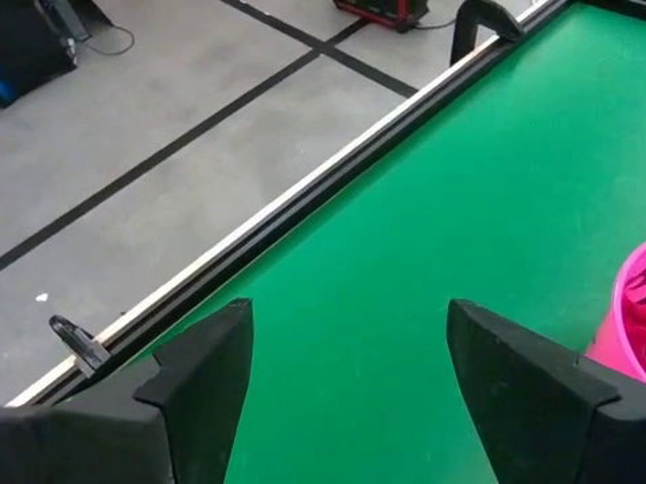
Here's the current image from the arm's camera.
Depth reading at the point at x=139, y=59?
2.34 meters
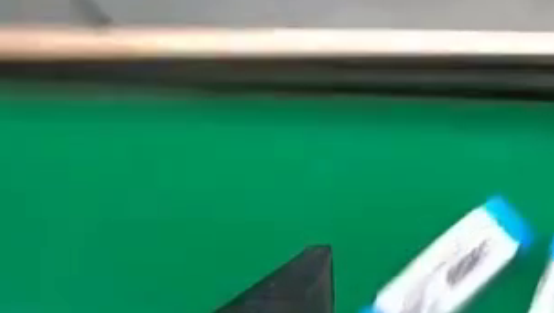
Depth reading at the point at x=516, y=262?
0.27 meters
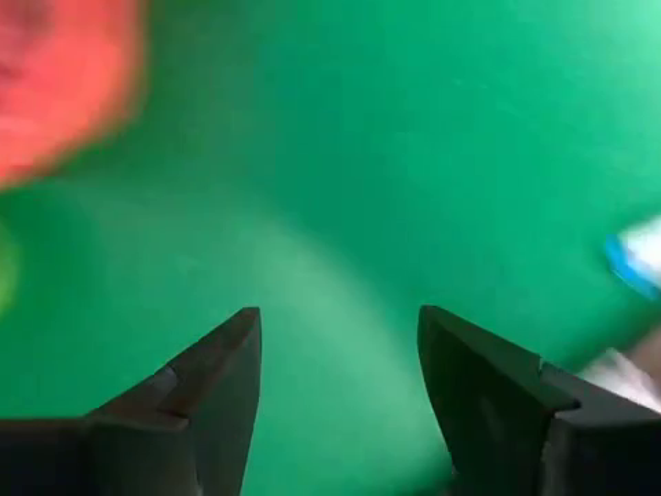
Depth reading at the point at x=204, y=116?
0.30 meters
